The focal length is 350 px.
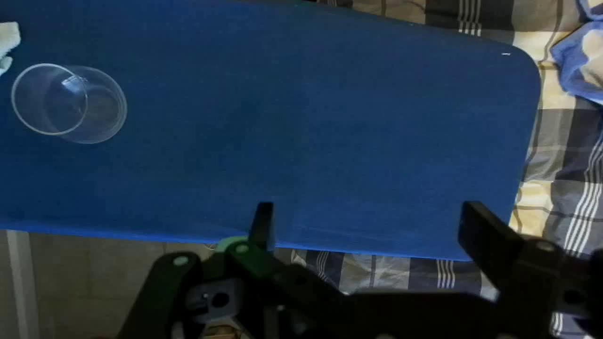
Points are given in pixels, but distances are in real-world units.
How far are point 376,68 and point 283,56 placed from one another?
0.421 feet

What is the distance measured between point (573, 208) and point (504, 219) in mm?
257

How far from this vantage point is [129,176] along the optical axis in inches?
18.68

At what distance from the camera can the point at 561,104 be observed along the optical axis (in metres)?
0.64

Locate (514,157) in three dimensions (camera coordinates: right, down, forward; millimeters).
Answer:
(319, -21, 525)

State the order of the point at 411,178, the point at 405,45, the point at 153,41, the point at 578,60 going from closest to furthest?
the point at 153,41 < the point at 405,45 < the point at 411,178 < the point at 578,60

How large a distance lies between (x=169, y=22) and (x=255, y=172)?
22.4 centimetres

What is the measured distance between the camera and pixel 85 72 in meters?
0.43

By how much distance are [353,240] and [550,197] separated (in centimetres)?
45.6

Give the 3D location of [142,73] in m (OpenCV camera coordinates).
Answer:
(-0.212, -0.129, 0.453)

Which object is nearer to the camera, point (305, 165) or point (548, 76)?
point (305, 165)

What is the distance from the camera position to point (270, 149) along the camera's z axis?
1.601 feet

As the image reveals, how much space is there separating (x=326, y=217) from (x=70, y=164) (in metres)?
0.36

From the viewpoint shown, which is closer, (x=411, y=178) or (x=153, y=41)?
(x=153, y=41)

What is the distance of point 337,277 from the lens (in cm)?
81.1

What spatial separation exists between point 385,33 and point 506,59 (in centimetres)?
18.3

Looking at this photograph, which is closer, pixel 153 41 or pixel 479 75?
pixel 153 41

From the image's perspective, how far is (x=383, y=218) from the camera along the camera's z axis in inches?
20.59

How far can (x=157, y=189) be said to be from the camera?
48.1 cm

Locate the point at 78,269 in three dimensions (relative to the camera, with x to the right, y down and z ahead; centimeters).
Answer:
(-89.9, 39.0, 138.0)

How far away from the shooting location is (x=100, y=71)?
17.46 inches

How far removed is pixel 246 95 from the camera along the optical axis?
472mm

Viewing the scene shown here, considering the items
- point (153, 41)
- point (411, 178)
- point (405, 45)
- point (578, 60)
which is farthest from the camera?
point (578, 60)
